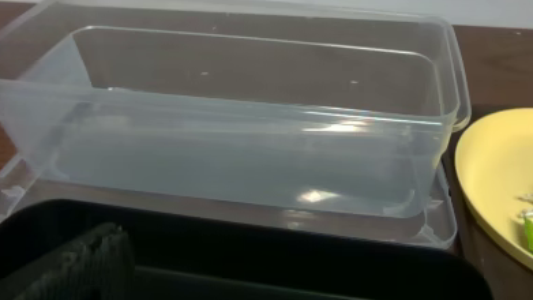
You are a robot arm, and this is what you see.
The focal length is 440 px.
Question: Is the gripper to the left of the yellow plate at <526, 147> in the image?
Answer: Yes.

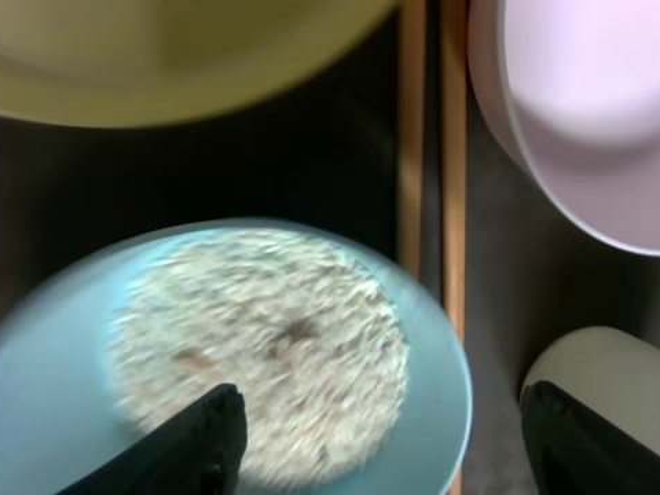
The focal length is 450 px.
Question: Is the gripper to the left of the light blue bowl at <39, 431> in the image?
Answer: No.

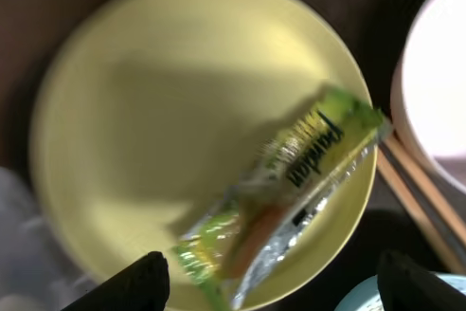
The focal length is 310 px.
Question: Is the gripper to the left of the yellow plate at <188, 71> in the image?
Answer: No.

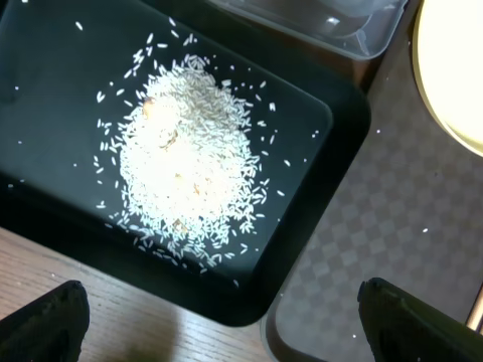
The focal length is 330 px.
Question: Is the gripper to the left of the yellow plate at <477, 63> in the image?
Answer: Yes.

